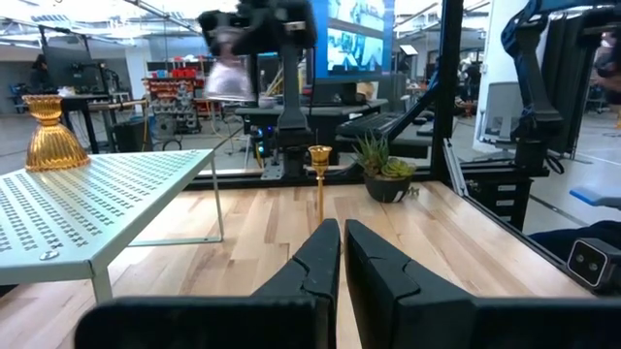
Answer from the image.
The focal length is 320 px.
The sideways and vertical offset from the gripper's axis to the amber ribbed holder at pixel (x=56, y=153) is 12.6 in to the left and 1.8 in down.
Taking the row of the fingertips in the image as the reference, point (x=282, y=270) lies below it.
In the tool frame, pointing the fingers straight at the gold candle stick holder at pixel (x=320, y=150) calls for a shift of 0.1 in to the left and 2.0 in down.
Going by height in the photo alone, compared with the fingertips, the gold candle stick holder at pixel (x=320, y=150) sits higher.
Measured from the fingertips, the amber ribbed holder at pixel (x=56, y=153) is 16.4 in away.
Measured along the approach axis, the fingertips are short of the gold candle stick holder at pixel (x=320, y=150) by 11.8 in.
